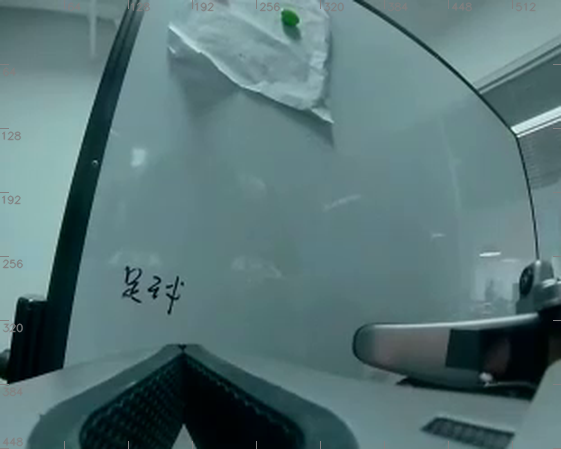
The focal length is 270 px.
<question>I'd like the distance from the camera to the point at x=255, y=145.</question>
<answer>approximately 0.254 meters</answer>
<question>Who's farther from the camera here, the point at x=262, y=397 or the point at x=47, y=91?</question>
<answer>the point at x=47, y=91</answer>
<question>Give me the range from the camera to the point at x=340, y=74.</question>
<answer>approximately 0.348 meters</answer>
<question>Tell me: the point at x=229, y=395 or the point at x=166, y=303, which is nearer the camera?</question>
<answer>the point at x=229, y=395</answer>
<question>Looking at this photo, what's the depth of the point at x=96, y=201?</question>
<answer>approximately 0.170 meters</answer>
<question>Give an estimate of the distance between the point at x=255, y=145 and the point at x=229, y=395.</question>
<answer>approximately 0.221 meters</answer>
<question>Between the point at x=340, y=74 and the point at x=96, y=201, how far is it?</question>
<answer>approximately 0.335 meters</answer>
